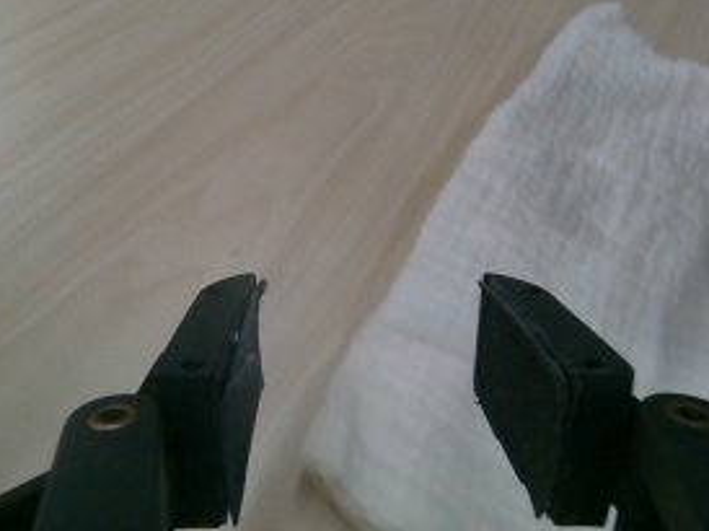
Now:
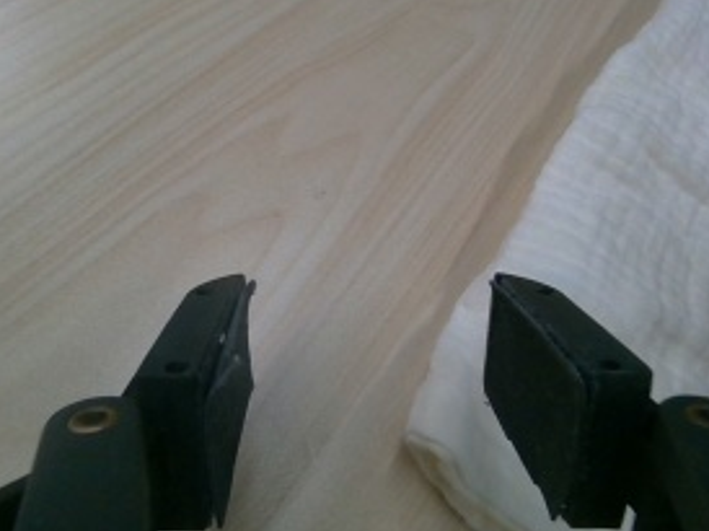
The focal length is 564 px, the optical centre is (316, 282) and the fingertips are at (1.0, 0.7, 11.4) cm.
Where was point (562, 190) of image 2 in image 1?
[442, 236]
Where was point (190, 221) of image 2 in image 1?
[121, 282]
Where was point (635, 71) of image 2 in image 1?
[511, 125]
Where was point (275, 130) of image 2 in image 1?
[196, 197]
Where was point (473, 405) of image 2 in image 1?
[356, 431]
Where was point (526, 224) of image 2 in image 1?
[410, 268]
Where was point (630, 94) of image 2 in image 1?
[504, 147]
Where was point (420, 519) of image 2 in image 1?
[318, 529]
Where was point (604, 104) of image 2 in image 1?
[481, 158]
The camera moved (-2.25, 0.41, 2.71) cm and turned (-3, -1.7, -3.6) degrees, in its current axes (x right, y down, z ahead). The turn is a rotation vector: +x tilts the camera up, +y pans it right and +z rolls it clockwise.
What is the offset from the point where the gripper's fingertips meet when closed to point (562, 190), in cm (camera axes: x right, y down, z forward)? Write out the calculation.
Match in image 1: (442, 236)
Lens distortion: small
With the camera's turn undone = (442, 236) rotated by (3, 1.7, 3.6) degrees = (464, 214)
Shift in x = 464 − 562 = -98 px
Pixels from centre = 464 − 316 = 148 px
Depth = (focal length × move right − pixels from centre × move ahead) ÷ shift = (564 × (-2.25) − 148 × 2.71) ÷ (-98) = (-1269 − 401.08) ÷ (-98) = -1670.08 ÷ (-98) = 17.0 cm
Right of the camera = (x − centre x) × depth ÷ focal length = (562 − 316) × 17.0 ÷ 564 = 7.4 cm
Down from the camera = (y − centre y) × depth ÷ focal length = (190 − 282) × 17.0 ÷ 564 = -2.8 cm
Offset = (right, down, depth) − fingertips = (7.4, -2.8, 17.0) − (1.0, 0.7, 11.4) = (6.4, -3.5, 5.6) cm
Between the fingers? no
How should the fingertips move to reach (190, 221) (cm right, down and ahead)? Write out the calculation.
Match in image 1: (121, 282)
Lens distortion: small
With the camera's turn undone = (121, 282) rotated by (3, 1.7, 3.6) degrees = (140, 241)
Shift in x = 140 − 190 = -50 px
Pixels from centre = 140 − 316 = -176 px
Depth = (focal length × move right − pixels from centre × move ahead) ÷ shift = (564 × (-2.25) − (-176) × 2.71) ÷ (-50) = (-1269 − (-476.96)) ÷ (-50) = -792.04 ÷ (-50) = 15.8 cm
Right of the camera = (x − centre x) × depth ÷ focal length = (190 − 316) × 15.8 ÷ 564 = -3.5 cm
Down from the camera = (y − centre y) × depth ÷ focal length = (221 − 282) × 15.8 ÷ 564 = -1.7 cm
Offset = (right, down, depth) − fingertips = (-3.5, -1.7, 15.8) − (1.0, 0.7, 11.4) = (-4.5, -2.4, 4.4) cm
Between the fingers? no
